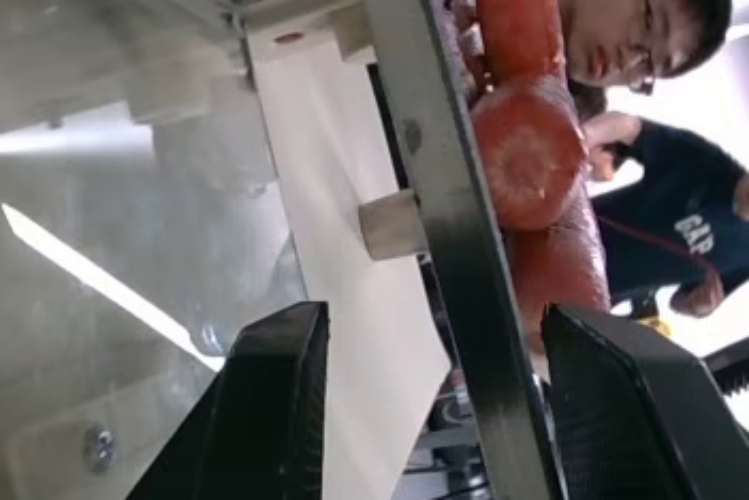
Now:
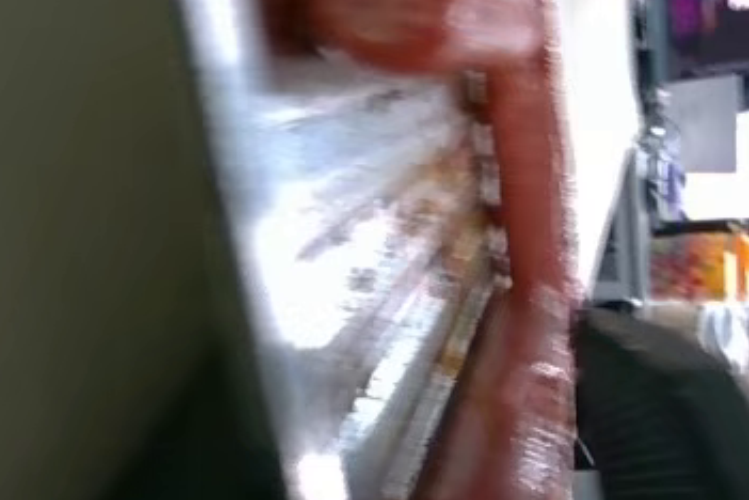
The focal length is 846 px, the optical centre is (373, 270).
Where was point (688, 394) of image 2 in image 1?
on the gripper
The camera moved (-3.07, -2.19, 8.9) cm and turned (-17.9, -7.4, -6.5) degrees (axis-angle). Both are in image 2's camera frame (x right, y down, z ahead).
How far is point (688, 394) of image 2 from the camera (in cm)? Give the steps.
Match in image 1: it moves with the camera, so can't triangulate
Depth ~ 8.2 cm
